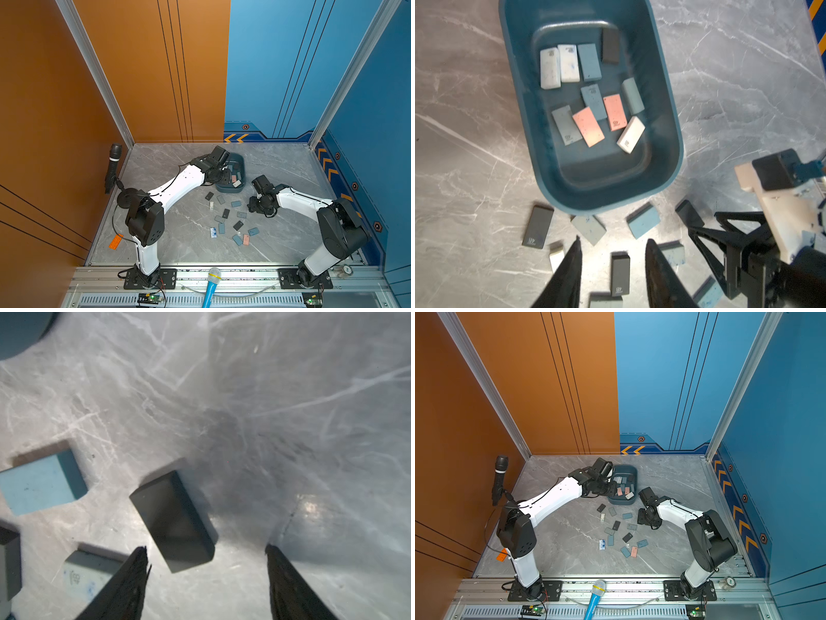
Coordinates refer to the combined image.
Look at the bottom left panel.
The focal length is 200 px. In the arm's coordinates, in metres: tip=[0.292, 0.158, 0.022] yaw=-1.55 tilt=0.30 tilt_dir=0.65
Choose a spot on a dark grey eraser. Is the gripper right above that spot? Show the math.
Dark grey eraser: pixel (172, 520)
Where the gripper would land: (208, 555)
Offset right in the picture ≈ -0.018 m
Offset up in the picture ≈ 0.016 m
Picture right, in the arm's axes = (cos(yaw), sin(yaw)) = (cos(-1.55), sin(-1.55)) = (0.021, -1.000)
Picture up, in the arm's axes = (-sin(yaw), cos(yaw)) = (1.000, 0.021)
Move = offset right * picture right + offset up * picture up = -0.018 * (0.021, -1.000) + 0.016 * (1.000, 0.021) = (0.016, 0.018) m
Goal = tip + move = (0.292, 0.158) + (0.016, 0.018) = (0.308, 0.176) m
Length of the move = sqrt(0.016^2 + 0.018^2) = 0.024 m
Lined up (within 0.02 m)? 0.024 >= 0.02, so no
